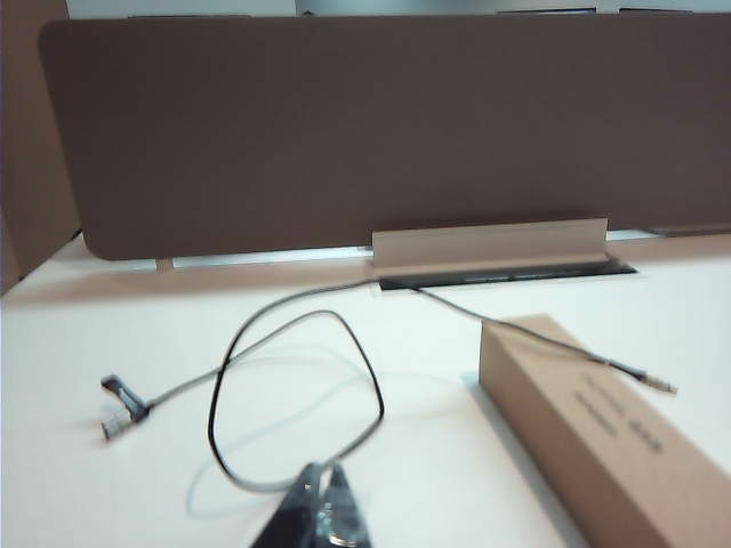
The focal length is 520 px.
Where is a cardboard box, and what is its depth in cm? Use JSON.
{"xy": [633, 482], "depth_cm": 29.6}
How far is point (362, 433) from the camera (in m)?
0.438
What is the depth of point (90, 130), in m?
0.699
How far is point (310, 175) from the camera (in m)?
0.758
